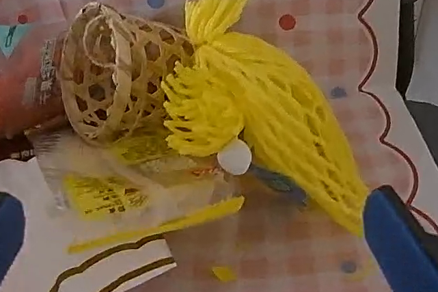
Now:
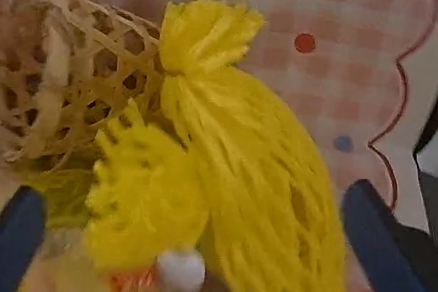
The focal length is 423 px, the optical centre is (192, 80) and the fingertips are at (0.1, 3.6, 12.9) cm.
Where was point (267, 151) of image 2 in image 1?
[270, 68]
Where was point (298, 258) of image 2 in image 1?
[307, 127]
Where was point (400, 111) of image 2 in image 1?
[375, 56]
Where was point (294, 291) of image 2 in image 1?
[313, 154]
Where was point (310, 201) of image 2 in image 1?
[305, 90]
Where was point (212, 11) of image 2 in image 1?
out of view
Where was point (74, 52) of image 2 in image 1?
[132, 43]
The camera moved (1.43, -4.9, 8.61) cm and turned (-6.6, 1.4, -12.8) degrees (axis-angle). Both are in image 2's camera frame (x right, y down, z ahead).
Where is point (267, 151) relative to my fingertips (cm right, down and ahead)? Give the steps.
Match in image 1: (270, 68)
Lens distortion: small
Corrected for the turn = (270, 68) rotated by (6.6, -1.4, 12.8) degrees = (266, 36)
Disparity in y = 36 − 151 = -115 px
Pixels from centre = 36 − 80 = -44 px
Depth = (focal length × move down − pixels from centre × move ahead) ÷ disparity = (423 × (-4.9) − (-44) × 8.61) ÷ (-115) = (-2072.7 − (-378.84)) ÷ (-115) = -1693.86 ÷ (-115) = 14.7 cm
Right of the camera = (x − centre x) × depth ÷ focal length = (267 − 192) × 14.7 ÷ 423 = 2.6 cm
Down from the camera = (y − centre y) × depth ÷ focal length = (151 − 80) × 14.7 ÷ 423 = 2.5 cm
From the fingertips = (right, down, depth) − fingertips = (2.6, 2.5, 14.7) − (0.1, 3.6, 12.9) = (2.5, -1.1, 1.8) cm
Would closing now pinch that exact spot? no
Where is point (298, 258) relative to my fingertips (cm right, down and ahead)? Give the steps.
Match in image 1: (307, 127)
Lens distortion: large, but it mostly cancels out here
Corrected for the turn = (307, 127) rotated by (6.6, -1.4, 12.8) degrees = (287, 101)
Disparity in y = 101 − 258 = -157 px
Pixels from centre = 101 − 80 = 21 px
Depth = (focal length × move down − pixels from centre × move ahead) ÷ disparity = (423 × (-4.9) − 21 × 8.61) ÷ (-157) = (-2072.7 − 180.81) ÷ (-157) = -2253.51 ÷ (-157) = 14.4 cm
Right of the camera ≈ 3.9 cm
Down from the camera ≈ 6.5 cm
From the fingertips = (right, down, depth) − fingertips = (3.9, 6.5, 14.4) − (0.1, 3.6, 12.9) = (3.8, 2.9, 1.5) cm
Would closing now pinch that exact spot? no
